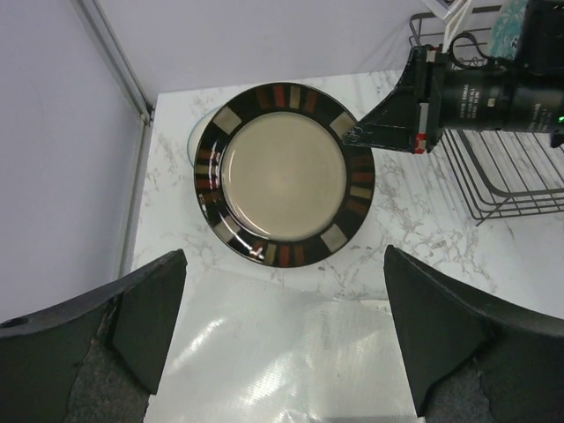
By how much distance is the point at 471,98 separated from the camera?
0.310 metres

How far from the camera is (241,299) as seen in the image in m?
0.491

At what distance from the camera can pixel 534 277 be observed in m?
0.488

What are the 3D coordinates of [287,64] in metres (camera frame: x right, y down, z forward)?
(0.001, -0.298, 0.694)

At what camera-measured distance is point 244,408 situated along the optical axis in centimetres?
42.0

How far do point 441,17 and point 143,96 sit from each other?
1.985 feet

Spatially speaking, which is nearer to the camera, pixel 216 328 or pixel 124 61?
pixel 216 328

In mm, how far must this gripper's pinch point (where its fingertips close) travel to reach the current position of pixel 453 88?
262

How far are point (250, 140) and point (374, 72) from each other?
1.413 feet

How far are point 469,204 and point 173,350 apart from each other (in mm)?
498

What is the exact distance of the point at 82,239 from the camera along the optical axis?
0.505 m

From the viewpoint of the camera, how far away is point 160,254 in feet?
1.761

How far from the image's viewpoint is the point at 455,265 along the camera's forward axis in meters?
0.503

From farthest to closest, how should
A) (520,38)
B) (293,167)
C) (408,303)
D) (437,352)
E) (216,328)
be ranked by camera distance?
(216,328)
(293,167)
(520,38)
(408,303)
(437,352)

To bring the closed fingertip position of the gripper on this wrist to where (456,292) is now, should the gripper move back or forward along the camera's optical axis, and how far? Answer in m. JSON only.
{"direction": "back", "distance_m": 0.057}

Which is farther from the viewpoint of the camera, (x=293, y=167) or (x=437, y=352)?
(x=293, y=167)

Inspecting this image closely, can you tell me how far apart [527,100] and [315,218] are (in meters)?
0.236

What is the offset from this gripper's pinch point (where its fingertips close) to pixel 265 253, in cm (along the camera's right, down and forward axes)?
(-2.5, 3.1, 27.4)

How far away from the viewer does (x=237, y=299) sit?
49.1 cm

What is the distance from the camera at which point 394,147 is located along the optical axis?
366 mm

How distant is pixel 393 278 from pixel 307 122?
0.996 ft

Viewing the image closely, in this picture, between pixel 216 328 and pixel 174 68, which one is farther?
pixel 174 68

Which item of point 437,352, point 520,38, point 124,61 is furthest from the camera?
point 124,61

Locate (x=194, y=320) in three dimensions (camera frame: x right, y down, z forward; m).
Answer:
(-0.130, 0.150, 0.481)

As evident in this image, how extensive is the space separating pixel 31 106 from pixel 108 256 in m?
0.250

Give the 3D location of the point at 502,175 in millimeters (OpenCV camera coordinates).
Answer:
(363, -62, 576)

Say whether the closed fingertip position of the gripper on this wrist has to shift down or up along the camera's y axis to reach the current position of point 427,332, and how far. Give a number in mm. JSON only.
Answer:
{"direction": "down", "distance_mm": 17}
